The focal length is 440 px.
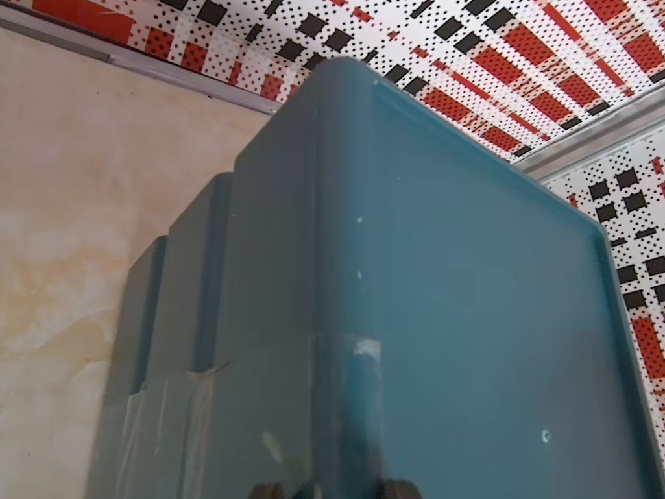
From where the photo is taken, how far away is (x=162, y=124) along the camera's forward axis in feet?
1.132

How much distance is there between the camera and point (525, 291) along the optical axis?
16.9 centimetres

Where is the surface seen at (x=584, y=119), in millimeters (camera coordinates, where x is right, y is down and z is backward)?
(319, -154, -562)

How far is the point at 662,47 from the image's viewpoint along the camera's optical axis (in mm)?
457

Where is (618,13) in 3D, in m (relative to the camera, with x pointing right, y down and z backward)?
(0.265, -0.204, -0.412)

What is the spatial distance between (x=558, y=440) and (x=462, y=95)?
0.417 metres

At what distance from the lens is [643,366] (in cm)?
53.1

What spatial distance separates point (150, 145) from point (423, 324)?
278 mm

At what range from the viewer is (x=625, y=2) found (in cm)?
40.2

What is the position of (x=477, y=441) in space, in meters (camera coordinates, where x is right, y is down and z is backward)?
(0.043, 0.053, -0.128)

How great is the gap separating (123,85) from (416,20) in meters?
0.256

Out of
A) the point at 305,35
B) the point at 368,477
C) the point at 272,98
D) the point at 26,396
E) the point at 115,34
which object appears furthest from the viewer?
the point at 272,98

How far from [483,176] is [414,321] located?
0.074 m

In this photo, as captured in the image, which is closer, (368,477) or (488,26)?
(368,477)

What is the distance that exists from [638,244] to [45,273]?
24.55 inches

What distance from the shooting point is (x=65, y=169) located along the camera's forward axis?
0.928 feet

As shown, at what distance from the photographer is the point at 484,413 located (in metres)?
0.134

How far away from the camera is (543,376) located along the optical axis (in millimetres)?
161

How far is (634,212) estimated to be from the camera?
0.554 metres

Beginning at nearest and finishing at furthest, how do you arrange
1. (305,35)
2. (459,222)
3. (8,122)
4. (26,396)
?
(459,222)
(26,396)
(8,122)
(305,35)

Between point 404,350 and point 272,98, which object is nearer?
point 404,350

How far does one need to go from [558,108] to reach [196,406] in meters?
0.546

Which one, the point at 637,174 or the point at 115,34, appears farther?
the point at 637,174
